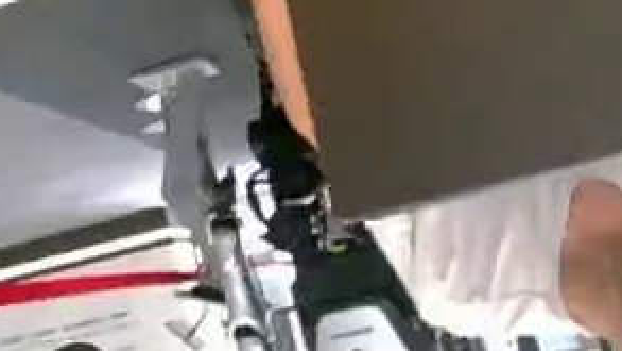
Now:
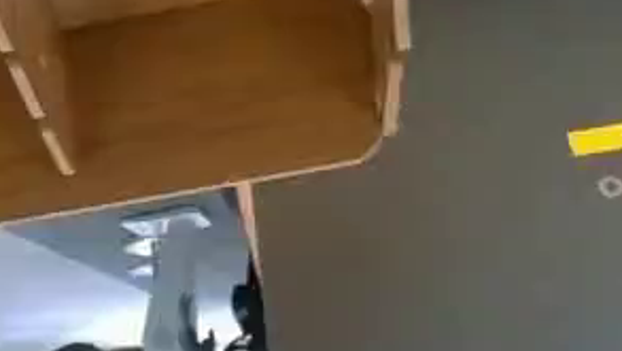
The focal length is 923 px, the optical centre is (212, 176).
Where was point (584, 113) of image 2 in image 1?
out of view
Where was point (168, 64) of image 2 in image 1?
out of view
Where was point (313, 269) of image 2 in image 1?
out of view
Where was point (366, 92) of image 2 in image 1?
out of view
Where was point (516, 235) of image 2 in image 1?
out of view
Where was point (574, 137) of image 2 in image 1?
out of view
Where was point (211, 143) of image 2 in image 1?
out of view
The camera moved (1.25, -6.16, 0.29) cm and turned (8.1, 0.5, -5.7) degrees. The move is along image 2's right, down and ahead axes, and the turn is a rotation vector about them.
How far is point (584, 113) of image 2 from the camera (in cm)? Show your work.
In image 1: out of view, so can't triangulate
Depth ~ 41.6 cm
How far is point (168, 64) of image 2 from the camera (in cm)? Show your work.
In image 1: out of view, so can't triangulate
Depth ~ 29.8 cm
